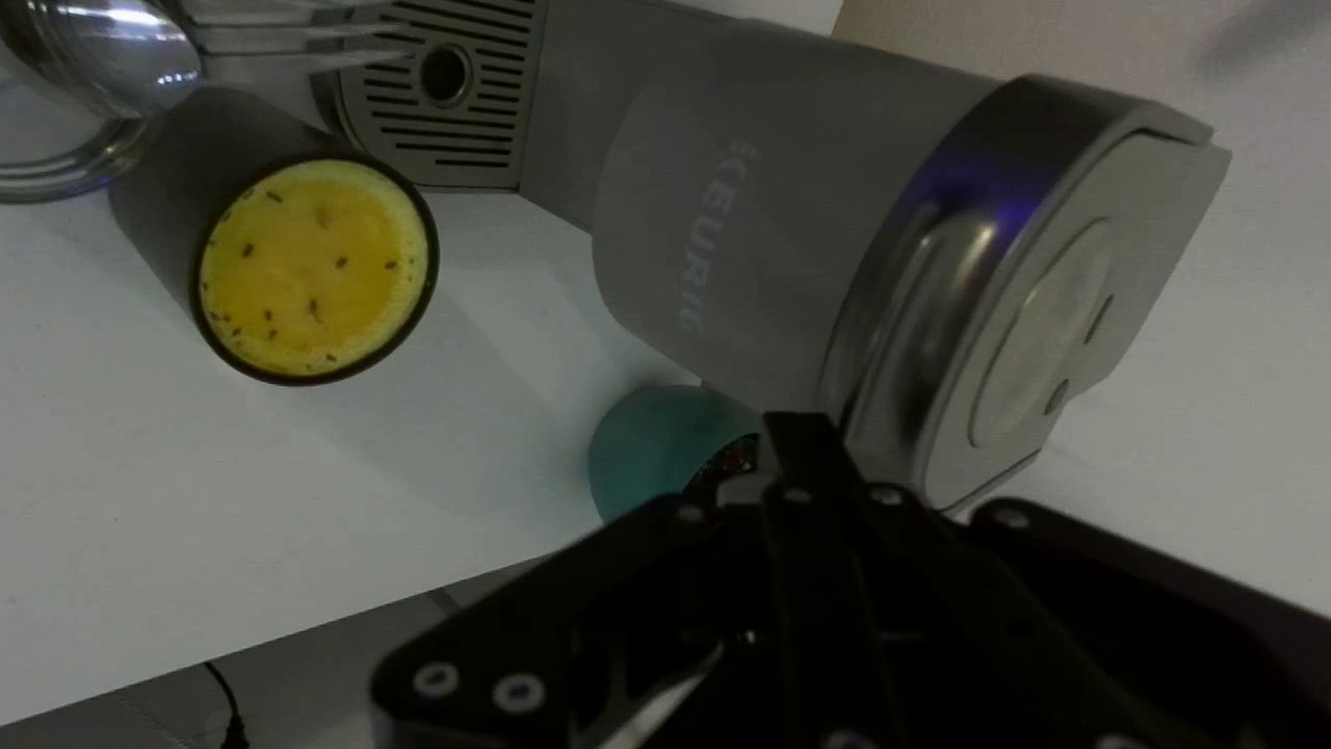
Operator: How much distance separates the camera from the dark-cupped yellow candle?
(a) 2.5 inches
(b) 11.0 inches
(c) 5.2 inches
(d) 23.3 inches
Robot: b
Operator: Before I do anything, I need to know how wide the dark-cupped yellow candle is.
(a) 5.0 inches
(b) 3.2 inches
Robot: b
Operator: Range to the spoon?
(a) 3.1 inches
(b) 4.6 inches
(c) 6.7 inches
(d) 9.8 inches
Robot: c
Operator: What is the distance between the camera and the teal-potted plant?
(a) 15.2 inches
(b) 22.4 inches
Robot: b
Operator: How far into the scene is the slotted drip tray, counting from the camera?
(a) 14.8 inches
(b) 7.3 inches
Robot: a
